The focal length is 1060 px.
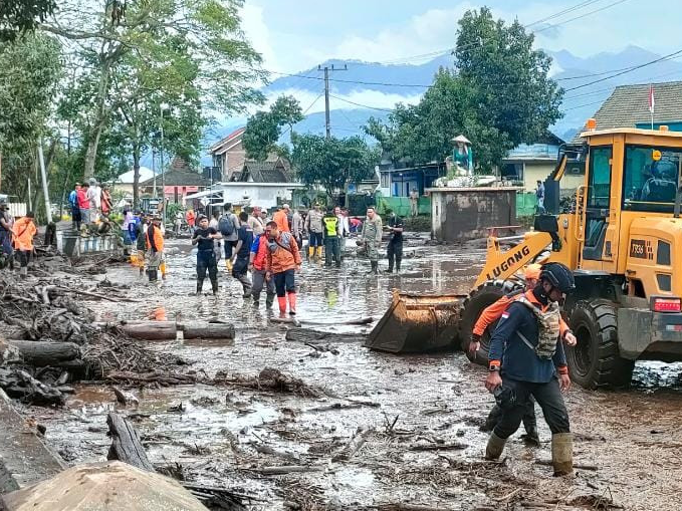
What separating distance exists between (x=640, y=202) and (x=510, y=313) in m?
4.24

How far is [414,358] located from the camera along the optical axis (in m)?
14.0

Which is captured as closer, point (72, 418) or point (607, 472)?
point (607, 472)

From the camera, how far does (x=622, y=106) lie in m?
52.5

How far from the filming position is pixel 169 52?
46.2m

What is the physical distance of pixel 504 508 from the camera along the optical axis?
717 cm

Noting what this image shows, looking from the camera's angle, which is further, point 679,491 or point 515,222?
point 515,222

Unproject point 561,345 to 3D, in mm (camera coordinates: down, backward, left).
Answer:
(745, -8627, -1819)

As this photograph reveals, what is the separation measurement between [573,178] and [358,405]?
408 cm

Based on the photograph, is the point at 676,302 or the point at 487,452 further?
the point at 676,302

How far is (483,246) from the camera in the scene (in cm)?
3871

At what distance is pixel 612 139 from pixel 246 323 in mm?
7690

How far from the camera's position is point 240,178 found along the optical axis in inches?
3160

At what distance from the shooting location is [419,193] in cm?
5511

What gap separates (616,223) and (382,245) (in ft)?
87.6

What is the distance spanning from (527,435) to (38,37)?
26540 millimetres

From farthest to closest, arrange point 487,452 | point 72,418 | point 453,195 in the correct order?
1. point 453,195
2. point 72,418
3. point 487,452

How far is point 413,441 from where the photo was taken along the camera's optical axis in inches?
365

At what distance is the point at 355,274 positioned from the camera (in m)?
28.8

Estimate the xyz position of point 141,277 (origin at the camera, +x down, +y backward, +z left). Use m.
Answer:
(0.56, -27.42, 5.05)

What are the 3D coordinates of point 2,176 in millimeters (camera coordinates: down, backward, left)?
(-3524, -48451, 14977)

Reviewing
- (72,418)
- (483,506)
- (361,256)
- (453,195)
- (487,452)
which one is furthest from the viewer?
(453,195)

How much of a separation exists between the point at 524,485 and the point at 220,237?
17743 millimetres
